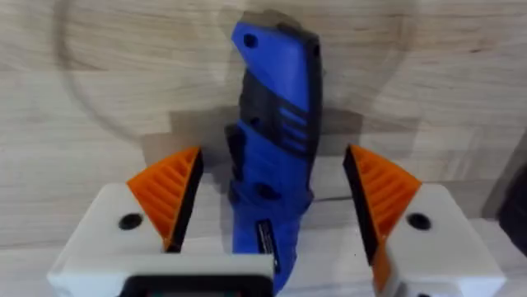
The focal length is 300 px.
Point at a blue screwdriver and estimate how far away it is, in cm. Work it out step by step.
Position in the image: (272, 124)
Opposite edges: (229, 149), (315, 155)
Size in the image = √((315 − 229)² + (155 − 149)²) = 86 px
Actual size ≈ 5.0 cm
Distance = focal length × actual size ÷ size in the image = 300 × 5.0 ÷ 86 = 17.4 cm
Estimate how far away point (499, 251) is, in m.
0.300
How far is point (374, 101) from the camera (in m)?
0.200
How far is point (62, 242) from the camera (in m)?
0.231
